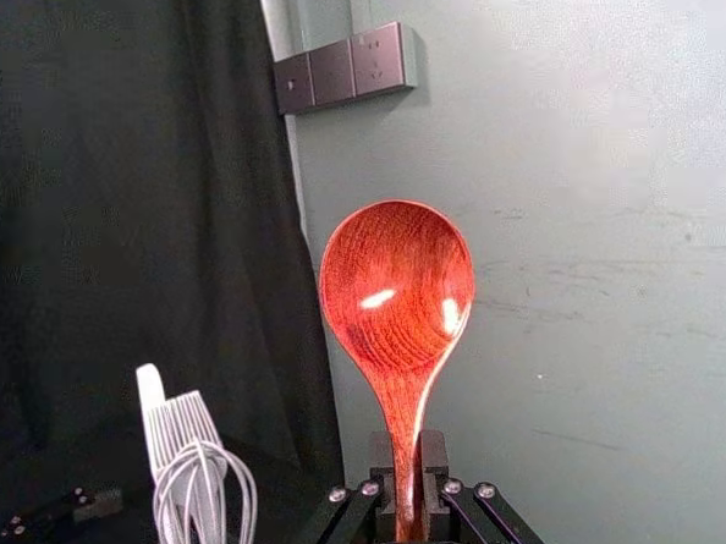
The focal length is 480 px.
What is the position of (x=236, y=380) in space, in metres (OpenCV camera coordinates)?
(-0.236, 0.203, 0.905)

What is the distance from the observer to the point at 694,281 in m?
0.556

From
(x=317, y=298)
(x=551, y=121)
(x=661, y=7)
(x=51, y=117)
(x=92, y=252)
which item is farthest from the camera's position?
(x=317, y=298)

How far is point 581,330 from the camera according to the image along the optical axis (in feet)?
2.134

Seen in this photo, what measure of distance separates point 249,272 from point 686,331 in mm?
674

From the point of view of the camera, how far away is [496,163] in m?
0.670

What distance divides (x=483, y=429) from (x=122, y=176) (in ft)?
2.284

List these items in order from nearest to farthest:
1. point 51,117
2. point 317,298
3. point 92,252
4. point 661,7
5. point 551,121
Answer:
point 661,7 → point 551,121 → point 51,117 → point 92,252 → point 317,298

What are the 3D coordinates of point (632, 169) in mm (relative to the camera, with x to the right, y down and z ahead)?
(325, -124, 568)

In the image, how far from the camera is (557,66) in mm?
593

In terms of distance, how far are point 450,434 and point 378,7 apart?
70.3 cm

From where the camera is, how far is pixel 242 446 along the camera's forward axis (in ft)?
2.269

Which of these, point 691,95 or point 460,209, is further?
point 460,209

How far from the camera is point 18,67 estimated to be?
64.8 cm

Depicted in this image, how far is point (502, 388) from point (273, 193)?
51.0cm

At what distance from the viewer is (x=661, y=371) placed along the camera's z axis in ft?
1.967

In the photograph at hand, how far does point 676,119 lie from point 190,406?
578 millimetres

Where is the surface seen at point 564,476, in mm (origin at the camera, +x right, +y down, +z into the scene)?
(302, 307, 716)

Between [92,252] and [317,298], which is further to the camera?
[317,298]

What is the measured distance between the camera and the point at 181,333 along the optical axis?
2.724 ft

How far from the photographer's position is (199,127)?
79.9cm

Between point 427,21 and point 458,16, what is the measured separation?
0.164 ft
